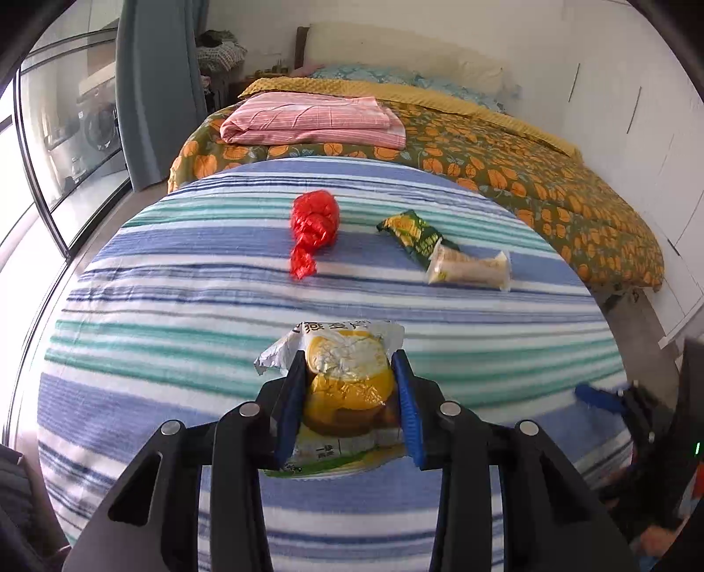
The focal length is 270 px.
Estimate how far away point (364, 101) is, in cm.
55.0
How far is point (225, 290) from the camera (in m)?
0.213
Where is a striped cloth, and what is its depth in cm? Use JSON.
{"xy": [176, 308], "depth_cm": 19.5}
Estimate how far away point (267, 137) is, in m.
0.418
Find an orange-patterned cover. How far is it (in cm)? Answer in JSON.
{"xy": [528, 176], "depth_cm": 50.2}
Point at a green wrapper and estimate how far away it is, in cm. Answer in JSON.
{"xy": [412, 233], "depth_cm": 27.2}
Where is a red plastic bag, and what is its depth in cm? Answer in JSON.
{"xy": [313, 225], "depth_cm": 23.6}
